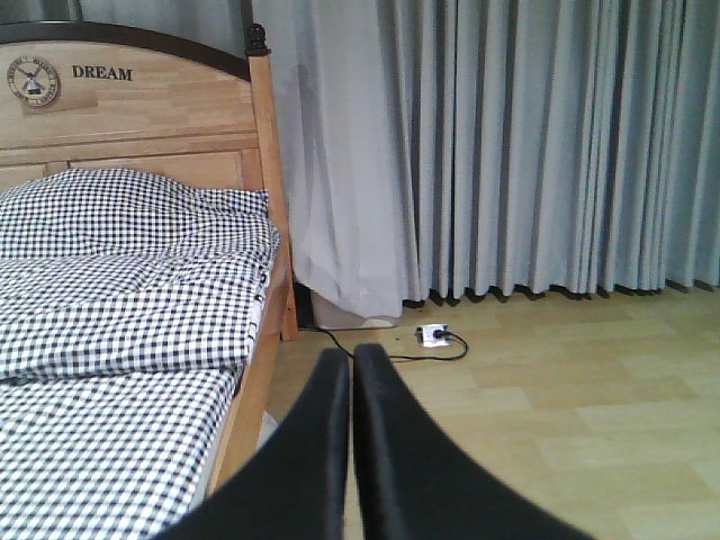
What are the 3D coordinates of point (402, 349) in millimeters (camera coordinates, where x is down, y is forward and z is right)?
(371, 2024, 196)

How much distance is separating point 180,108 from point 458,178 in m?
1.037

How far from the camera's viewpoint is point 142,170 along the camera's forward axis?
1905 mm

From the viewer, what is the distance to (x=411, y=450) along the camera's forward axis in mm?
79

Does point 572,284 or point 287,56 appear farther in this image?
point 572,284

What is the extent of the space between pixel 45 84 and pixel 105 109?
0.197 m

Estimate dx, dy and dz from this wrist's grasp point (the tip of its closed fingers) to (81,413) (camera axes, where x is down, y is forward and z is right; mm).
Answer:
(248, 821, -446)

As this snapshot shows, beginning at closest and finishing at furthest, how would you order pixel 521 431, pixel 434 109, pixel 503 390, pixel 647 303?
1. pixel 521 431
2. pixel 503 390
3. pixel 434 109
4. pixel 647 303

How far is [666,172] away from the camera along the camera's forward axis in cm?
216.1

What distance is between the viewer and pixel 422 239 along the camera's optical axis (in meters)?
2.229

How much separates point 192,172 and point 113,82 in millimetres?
374

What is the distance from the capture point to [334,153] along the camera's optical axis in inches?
77.89

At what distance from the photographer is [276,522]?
61 mm

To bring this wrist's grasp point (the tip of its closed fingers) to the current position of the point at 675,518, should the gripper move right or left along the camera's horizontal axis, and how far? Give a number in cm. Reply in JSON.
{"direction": "right", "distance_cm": 73.6}

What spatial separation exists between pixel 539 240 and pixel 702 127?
71.1 cm

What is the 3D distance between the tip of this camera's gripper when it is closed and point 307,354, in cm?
193.6

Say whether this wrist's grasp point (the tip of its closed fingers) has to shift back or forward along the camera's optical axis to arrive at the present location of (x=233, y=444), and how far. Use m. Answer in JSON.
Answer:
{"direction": "forward", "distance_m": 0.916}

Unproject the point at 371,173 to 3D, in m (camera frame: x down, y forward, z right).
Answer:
(-0.267, 2.031, 0.086)

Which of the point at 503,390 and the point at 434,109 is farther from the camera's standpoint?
the point at 434,109

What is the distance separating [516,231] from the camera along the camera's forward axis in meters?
2.255

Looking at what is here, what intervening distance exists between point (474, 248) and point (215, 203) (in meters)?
1.048

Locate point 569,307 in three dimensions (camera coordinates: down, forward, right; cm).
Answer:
(24.5, 226.3, 89.2)

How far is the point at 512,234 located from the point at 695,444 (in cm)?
98.2

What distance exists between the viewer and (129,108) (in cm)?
185.1

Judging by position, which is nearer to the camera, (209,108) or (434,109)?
(209,108)

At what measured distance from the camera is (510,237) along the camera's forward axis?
7.352 feet

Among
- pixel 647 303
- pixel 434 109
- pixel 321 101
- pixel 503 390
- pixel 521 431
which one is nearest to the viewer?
pixel 521 431
